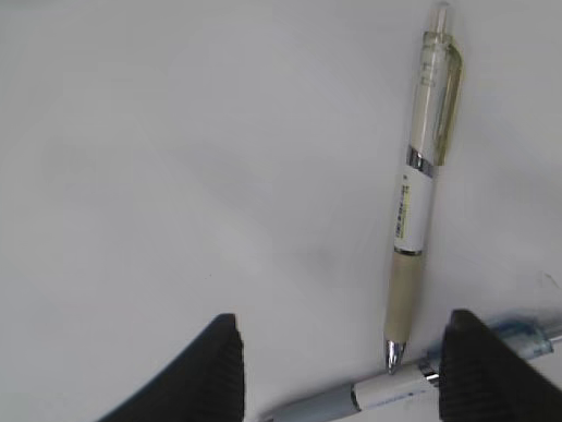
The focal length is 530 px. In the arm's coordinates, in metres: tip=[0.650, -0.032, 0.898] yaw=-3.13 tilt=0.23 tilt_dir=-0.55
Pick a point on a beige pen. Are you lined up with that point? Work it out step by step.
Beige pen: at (413, 207)
Spot straight below the gripper: (383, 198)
Error right in the picture ≈ 0.013 m
Error up in the picture ≈ 0.000 m
Picture right, in the arm's axes = (cos(yaw), sin(yaw)) = (cos(-3.13), sin(-3.13)) = (-1.000, -0.012)
Picture up, in the arm's axes = (-sin(yaw), cos(yaw)) = (0.012, -1.000)
Move = error right × picture right + error up × picture up = 0.013 × (-1.000, -0.012) + 0.000 × (0.012, -1.000) = (-0.013, 0.000) m
Target = tip + move = (0.650, -0.032) + (-0.013, 0.000) = (0.637, -0.032) m
Distance to move = √((-0.013)² + 0.000²) = 0.013 m
Lined up (within 0.02 m)? 0.013 < 0.02, so yes
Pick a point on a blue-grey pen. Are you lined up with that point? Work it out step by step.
Blue-grey pen: at (353, 393)
Spot straight below the gripper: (383, 198)
Error right in the picture ≈ -0.009 m
Error up in the picture ≈ -0.085 m
Picture right, in the arm's axes = (cos(yaw), sin(yaw)) = (cos(-3.13), sin(-3.13)) = (-1.000, -0.012)
Picture up, in the arm's axes = (-sin(yaw), cos(yaw)) = (0.012, -1.000)
Move = error right × picture right + error up × picture up = -0.009 × (-1.000, -0.012) + (-0.085) × (0.012, -1.000) = (0.008, 0.085) m
Target = tip + move = (0.650, -0.032) + (0.008, 0.085) = (0.658, 0.053) m
Distance to move = √(0.008² + 0.085²) = 0.085 m
Lined up (within 0.02 m)? 0.085 ≥ 0.02, so no
